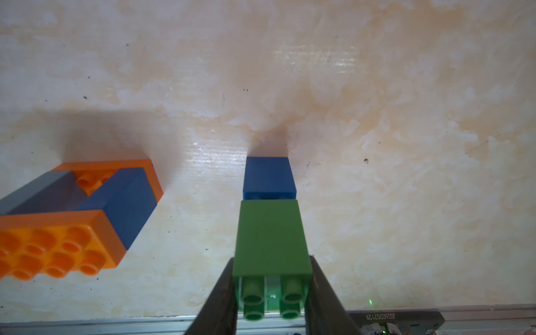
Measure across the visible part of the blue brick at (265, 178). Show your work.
Real size ≈ 3.0 cm
Edge pixels: (244, 178), (293, 178)
Size in pixels = 293 − 244 = 49 px
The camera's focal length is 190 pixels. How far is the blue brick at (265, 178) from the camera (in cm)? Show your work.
Depth = focal length × real size / size in pixels = 190 × 3.0 / 49 = 11.6 cm
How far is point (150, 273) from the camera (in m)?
0.199
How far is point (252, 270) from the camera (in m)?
0.064
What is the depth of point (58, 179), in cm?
11.8
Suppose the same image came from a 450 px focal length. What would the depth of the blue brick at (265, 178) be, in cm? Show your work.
Depth = focal length × real size / size in pixels = 450 × 3.0 / 49 = 27.6 cm
